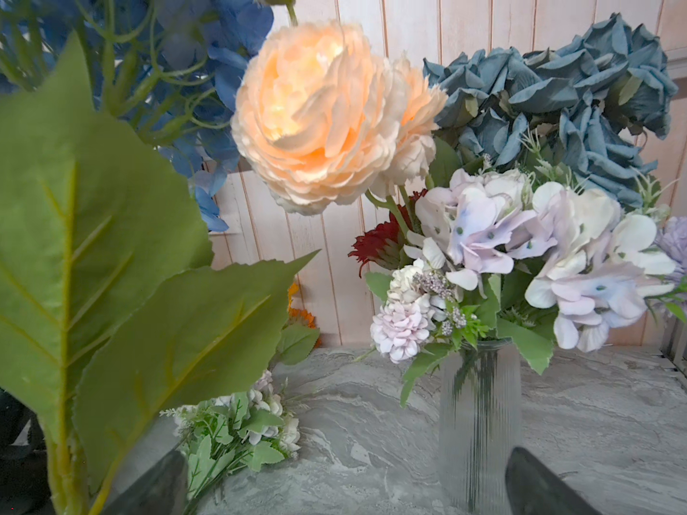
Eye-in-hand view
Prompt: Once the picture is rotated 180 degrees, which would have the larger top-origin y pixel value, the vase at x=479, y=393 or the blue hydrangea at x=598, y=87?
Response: the blue hydrangea

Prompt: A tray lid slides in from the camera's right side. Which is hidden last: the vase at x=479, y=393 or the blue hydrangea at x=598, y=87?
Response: the vase

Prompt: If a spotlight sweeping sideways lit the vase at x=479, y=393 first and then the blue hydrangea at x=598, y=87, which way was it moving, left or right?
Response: right

